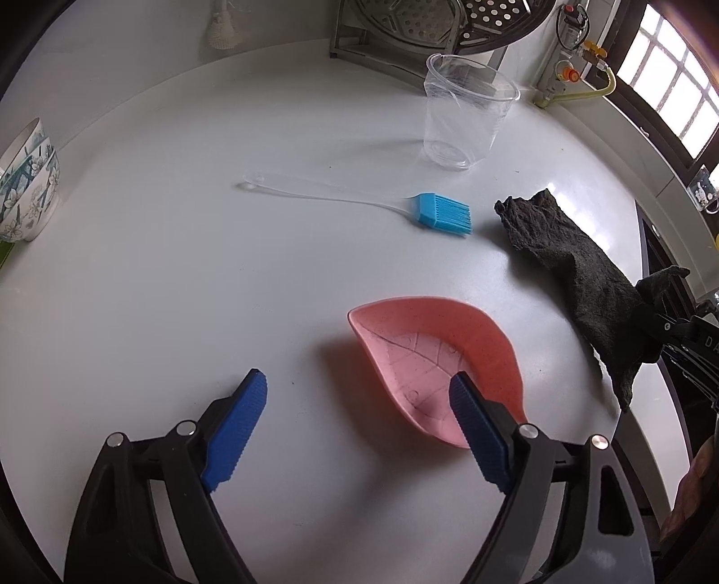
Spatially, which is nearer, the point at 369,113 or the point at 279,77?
the point at 369,113

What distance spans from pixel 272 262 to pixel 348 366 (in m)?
0.070

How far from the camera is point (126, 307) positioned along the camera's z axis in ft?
0.394

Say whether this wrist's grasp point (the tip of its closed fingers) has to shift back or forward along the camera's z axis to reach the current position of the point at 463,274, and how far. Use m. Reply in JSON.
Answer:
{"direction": "forward", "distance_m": 0.030}

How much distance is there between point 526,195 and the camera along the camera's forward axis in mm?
215

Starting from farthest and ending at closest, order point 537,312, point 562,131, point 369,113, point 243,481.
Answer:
point 562,131
point 369,113
point 537,312
point 243,481

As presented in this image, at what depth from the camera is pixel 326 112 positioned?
0.742 ft

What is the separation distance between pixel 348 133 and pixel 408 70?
0.663ft

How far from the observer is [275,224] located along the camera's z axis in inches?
6.19

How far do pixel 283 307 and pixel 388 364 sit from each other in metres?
0.059

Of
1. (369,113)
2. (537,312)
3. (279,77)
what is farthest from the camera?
(279,77)

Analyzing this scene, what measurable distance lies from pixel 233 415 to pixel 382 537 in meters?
0.090

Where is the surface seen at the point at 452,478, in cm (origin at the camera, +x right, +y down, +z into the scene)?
(4.6, 8.7, 10.9)

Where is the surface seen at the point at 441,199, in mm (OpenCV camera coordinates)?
(57, -70, 175)

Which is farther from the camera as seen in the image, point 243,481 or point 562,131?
point 562,131

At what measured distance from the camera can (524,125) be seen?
31.4 centimetres

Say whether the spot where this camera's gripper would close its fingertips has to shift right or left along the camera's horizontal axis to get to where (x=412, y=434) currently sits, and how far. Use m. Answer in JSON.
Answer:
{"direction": "right", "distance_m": 0.025}

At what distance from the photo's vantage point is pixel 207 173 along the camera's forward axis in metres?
0.171

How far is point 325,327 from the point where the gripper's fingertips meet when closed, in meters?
0.027

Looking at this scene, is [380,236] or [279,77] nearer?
[380,236]

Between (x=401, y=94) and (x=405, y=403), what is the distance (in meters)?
0.349

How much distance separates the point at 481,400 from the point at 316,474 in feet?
0.252

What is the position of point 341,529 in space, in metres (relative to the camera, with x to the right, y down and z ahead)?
(-0.008, 0.103, 0.093)

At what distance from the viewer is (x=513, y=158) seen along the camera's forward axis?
9.63 inches

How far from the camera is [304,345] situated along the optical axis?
129mm

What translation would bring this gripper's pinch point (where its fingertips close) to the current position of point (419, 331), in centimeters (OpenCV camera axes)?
(3.0, -1.9, 0.3)

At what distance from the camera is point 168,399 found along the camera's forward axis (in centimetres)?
10.6
